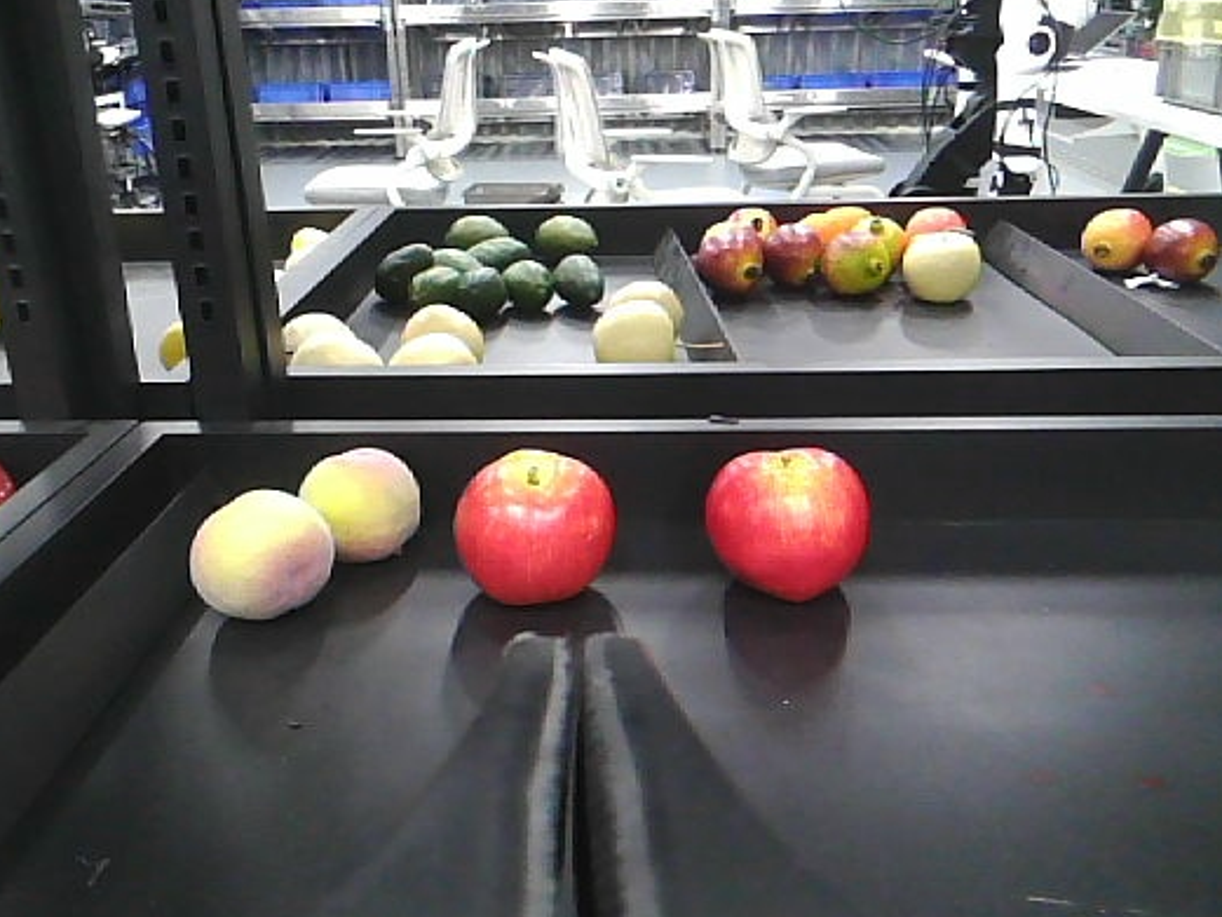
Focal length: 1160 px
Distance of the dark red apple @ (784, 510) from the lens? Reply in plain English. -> The camera is separated from the dark red apple @ (784, 510) by 26.6in.
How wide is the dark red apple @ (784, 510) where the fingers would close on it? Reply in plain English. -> The real width of the dark red apple @ (784, 510) is roughly 3.8in.
